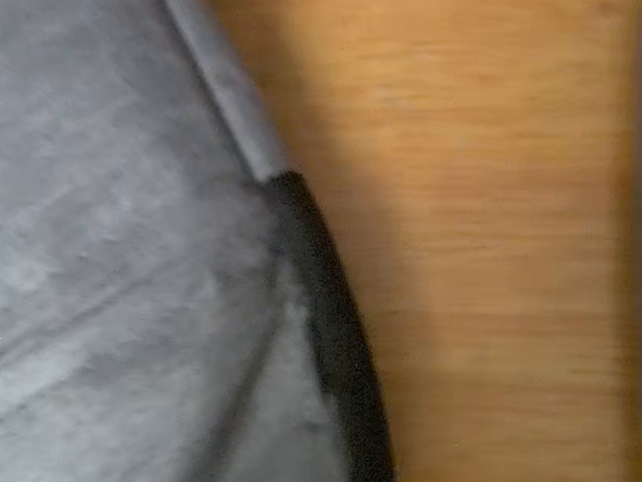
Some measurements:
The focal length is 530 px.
Prompt: Quick check: how far is the spot at (50, 201) from the spot at (111, 27)? (in m) Number only.
Response: 0.034

Prompt: What's the range from the camera to the spot at (367, 269)? (in m) Number only.
Response: 0.120

Prompt: Which one is more distant from the lens: the spot at (302, 84) or the spot at (50, 201)?
Response: spot at (302, 84)

Prompt: From this vantage point, how far off is the spot at (392, 82)? (in m) Number only.
Response: 0.127

